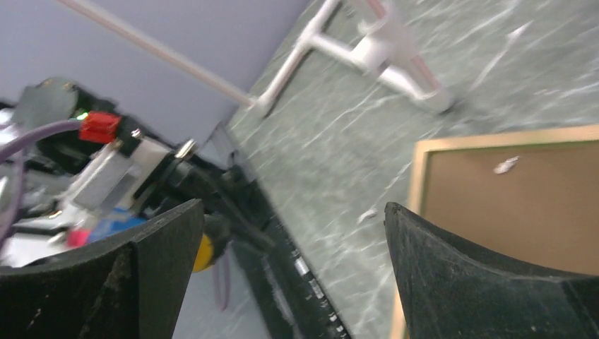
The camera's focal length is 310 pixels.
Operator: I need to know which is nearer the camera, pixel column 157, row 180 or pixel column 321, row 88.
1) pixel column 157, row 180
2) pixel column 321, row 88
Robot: 1) pixel column 157, row 180
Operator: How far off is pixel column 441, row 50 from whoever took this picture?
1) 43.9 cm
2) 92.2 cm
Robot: 1) 43.9 cm
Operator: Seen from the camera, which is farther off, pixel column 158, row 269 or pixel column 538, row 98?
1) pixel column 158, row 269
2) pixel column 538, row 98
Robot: 2) pixel column 538, row 98
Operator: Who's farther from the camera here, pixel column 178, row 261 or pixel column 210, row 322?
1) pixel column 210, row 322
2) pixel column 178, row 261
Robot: 1) pixel column 210, row 322
